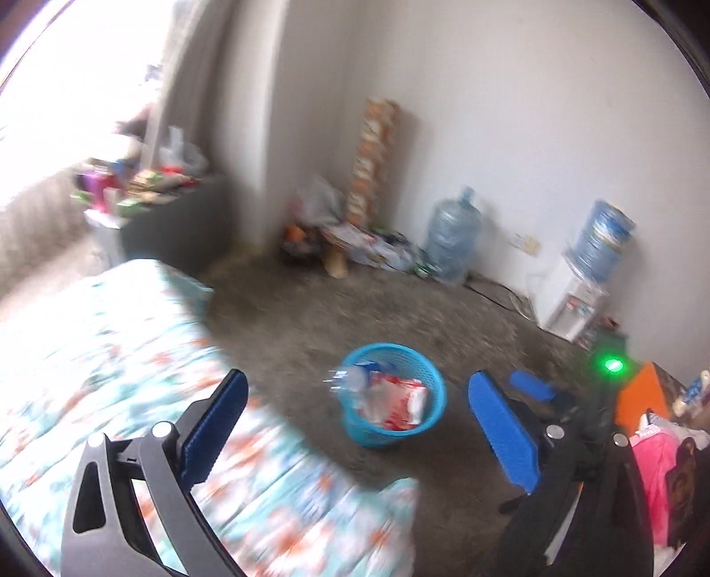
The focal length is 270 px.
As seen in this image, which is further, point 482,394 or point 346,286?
point 346,286

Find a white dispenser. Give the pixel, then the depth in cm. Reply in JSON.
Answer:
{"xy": [572, 306], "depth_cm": 105.7}

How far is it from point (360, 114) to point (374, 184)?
1.456 ft

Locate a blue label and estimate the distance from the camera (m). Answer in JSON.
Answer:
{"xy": [376, 367], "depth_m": 0.609}

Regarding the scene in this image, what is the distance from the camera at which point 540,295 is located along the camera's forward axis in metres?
1.29

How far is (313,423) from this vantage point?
0.70 meters

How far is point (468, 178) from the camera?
1.23 m

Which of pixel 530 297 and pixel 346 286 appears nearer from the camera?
pixel 346 286

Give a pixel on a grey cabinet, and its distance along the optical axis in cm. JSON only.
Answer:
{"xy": [178, 226], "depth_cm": 85.5}

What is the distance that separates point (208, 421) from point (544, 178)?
155.1 centimetres

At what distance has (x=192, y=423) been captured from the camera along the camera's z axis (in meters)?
0.07

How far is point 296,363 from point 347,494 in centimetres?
67.6

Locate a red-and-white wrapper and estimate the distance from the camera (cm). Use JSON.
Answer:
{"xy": [400, 401], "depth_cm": 65.1}

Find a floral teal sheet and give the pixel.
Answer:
[111, 377]

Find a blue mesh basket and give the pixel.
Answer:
(433, 386)

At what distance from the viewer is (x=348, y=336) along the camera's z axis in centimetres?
97.2

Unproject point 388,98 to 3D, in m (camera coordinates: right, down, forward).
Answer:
(0.180, -1.051, 1.148)

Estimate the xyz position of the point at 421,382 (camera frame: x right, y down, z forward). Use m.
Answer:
(0.171, 0.214, 0.659)

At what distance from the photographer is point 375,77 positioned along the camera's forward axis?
110.1cm

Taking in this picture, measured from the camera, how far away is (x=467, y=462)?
66.0 centimetres

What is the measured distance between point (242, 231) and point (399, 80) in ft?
3.74

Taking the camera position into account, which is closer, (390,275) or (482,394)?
(482,394)

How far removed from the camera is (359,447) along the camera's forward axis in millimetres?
666
